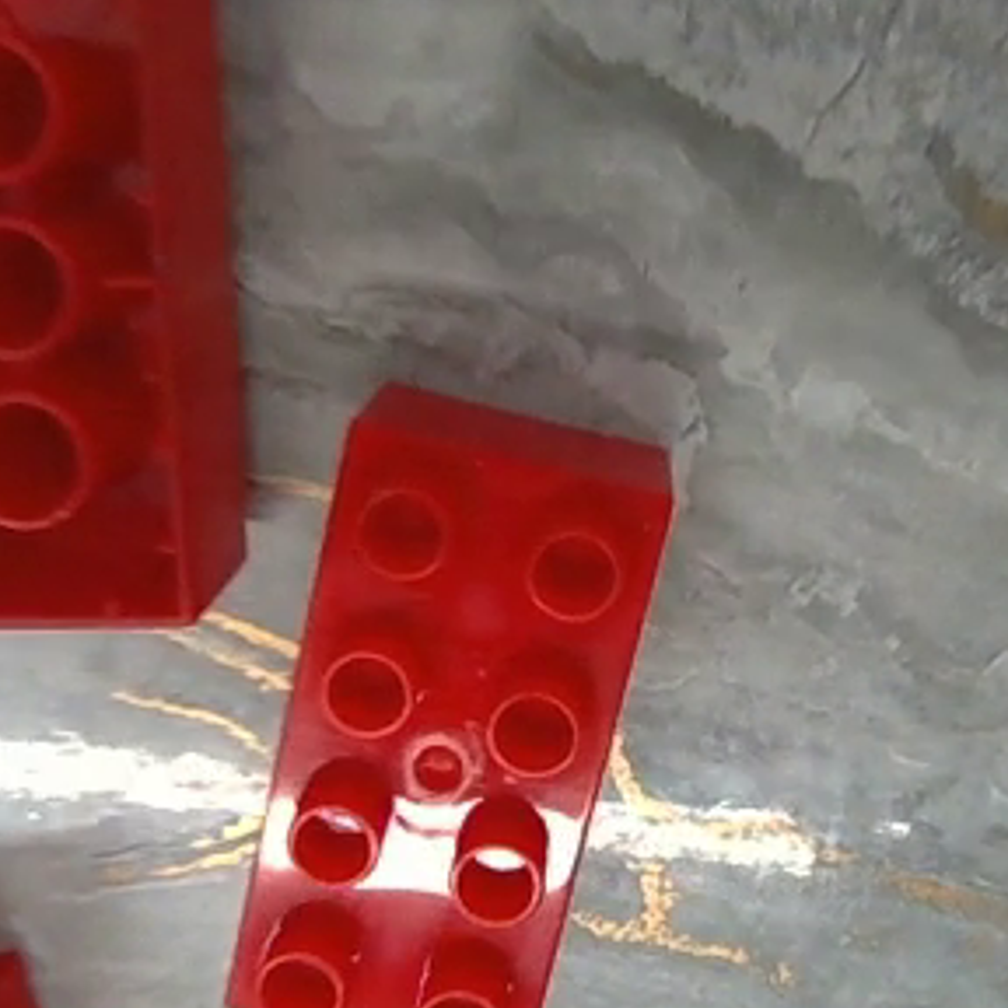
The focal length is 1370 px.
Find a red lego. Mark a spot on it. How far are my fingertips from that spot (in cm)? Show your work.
Where the fingertips would meet: pixel (622, 844), depth: about 9.3 cm
Red lego: pixel (498, 537), depth: about 12.9 cm
Ahead = object depth - fingertip depth = 12.9 - 9.3 = 3.6 cm
Right of the fingertips: about -1.1 cm
Down from the fingertips: about -1.6 cm
Total distance = sqrt(ahead^2 + right^2 + down^2) = sqrt(3.6^2 + (-1.1)^2 + (-1.6)^2) = 4.1 cm
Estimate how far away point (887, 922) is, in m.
0.155
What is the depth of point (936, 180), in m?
0.141
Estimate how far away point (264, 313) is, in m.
0.145
